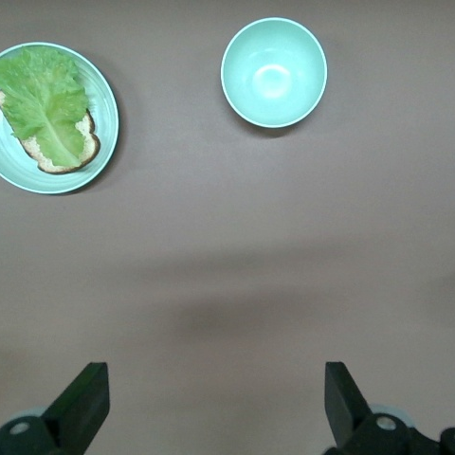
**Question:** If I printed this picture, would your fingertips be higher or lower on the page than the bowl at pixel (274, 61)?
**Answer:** lower

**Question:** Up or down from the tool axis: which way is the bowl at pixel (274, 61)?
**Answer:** up

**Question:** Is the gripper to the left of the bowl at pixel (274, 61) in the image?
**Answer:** yes

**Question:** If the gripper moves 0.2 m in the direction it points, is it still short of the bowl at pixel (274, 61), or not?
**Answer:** yes

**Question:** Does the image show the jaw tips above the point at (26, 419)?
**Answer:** yes

